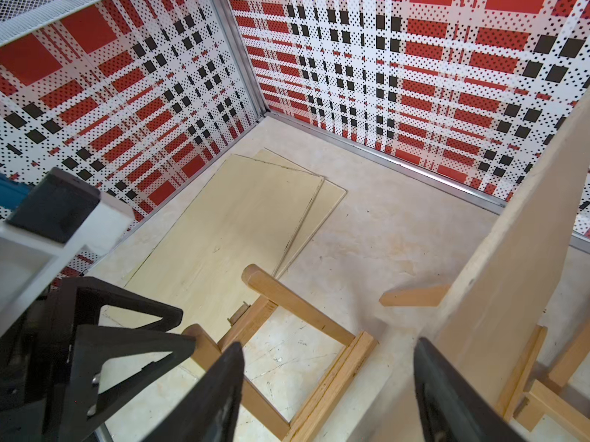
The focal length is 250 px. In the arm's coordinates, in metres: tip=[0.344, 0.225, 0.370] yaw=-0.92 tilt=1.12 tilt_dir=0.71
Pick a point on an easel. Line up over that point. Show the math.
Easel: at (345, 365)
Spot straight below the gripper: (352, 404)
Gap right in the picture ≈ -0.006 m
Gap up in the picture ≈ 0.041 m
Picture right, in the arm's axes = (cos(yaw), sin(yaw)) = (cos(-0.92), sin(-0.92)) = (0.606, -0.796)
Picture up, in the arm's axes = (-sin(yaw), cos(yaw)) = (0.796, 0.606)
Move = gap right · picture right + gap up · picture up = -0.006 · (0.606, -0.796) + 0.041 · (0.796, 0.606) = (0.029, 0.030) m
New position = tip + move = (0.344, 0.225) + (0.029, 0.030) = (0.373, 0.255) m
Length of the move = √(0.029² + 0.030²) = 0.042 m
Lined up already (within 0.02 m)? 0.042 ≥ 0.02, so no
